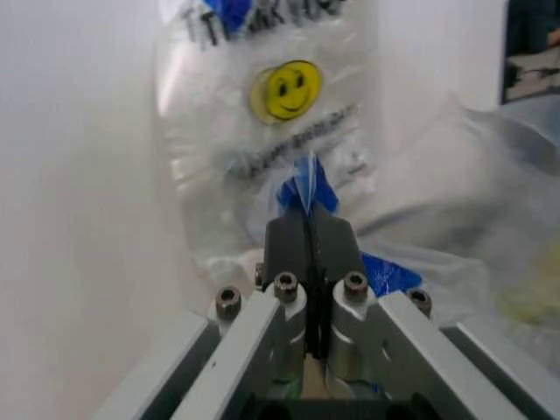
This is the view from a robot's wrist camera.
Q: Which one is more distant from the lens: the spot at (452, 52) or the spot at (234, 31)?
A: spot at (452, 52)
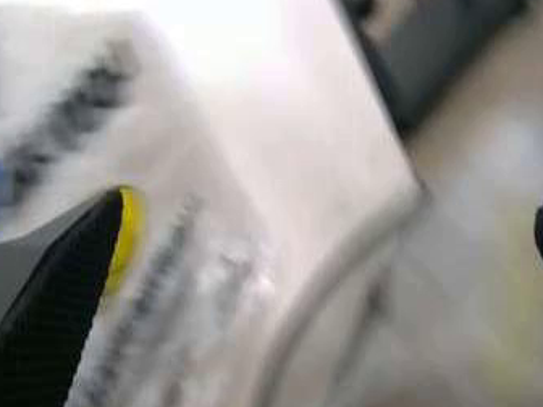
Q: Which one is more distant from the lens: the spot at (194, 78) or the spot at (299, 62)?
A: spot at (299, 62)
